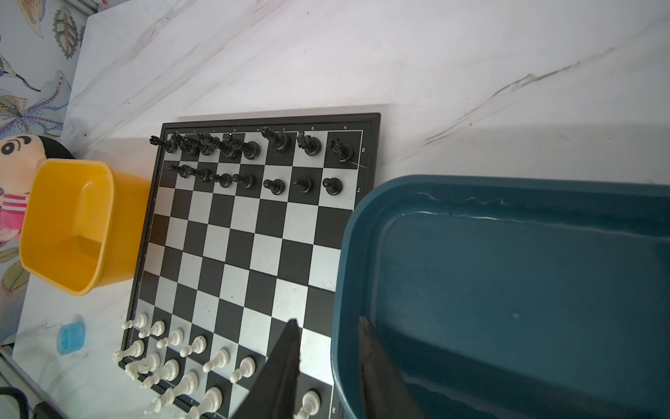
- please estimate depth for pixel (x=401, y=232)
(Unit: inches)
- Roughly 8.3 inches
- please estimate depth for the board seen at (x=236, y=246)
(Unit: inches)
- Roughly 10.3 inches
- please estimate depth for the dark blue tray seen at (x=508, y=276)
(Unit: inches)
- Roughly 7.0 inches
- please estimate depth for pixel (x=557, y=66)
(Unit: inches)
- Roughly 7.3 inches
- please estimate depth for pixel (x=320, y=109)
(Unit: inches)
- Roughly 10.5 inches
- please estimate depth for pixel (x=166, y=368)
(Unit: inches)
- Roughly 10.5 inches
